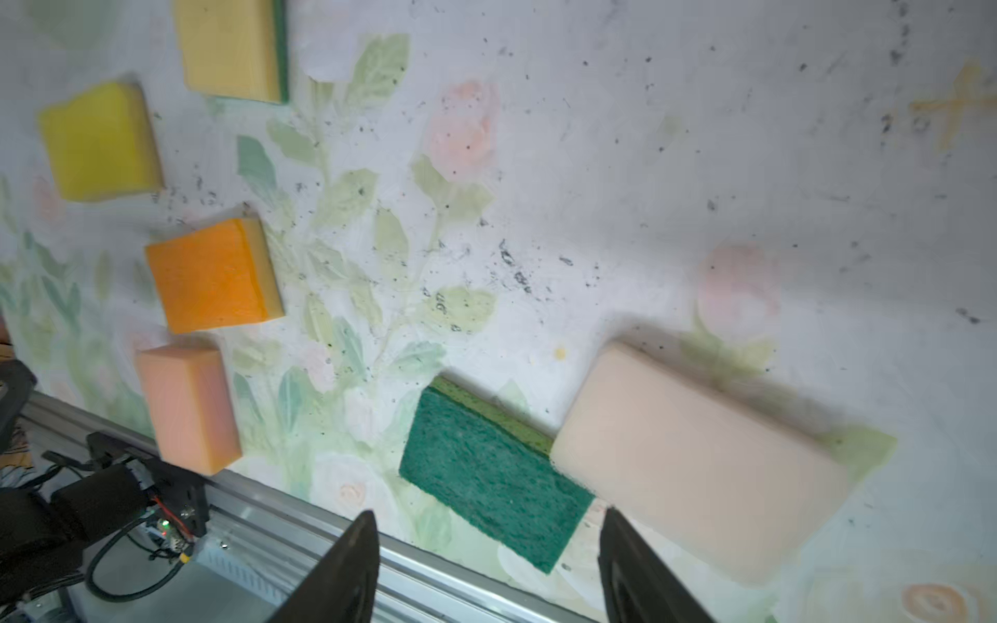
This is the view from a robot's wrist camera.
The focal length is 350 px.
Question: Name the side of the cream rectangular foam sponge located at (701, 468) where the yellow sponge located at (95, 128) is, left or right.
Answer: left

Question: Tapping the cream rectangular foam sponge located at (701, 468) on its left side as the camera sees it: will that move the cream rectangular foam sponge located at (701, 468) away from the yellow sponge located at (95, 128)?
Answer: yes

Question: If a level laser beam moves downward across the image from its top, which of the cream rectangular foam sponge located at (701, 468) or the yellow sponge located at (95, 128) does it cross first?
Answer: the yellow sponge

